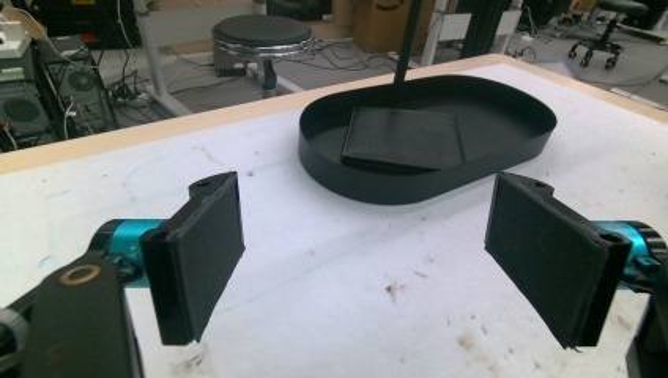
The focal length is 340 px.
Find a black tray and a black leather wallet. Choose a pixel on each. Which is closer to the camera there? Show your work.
Black tray: at (506, 122), depth ~ 41.7 cm
Black leather wallet: at (399, 139), depth ~ 34.1 cm
Compare the depths: 34.1 < 41.7
Answer: black leather wallet
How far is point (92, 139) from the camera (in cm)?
33.2
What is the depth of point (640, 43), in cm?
322.8
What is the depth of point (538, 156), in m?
0.361
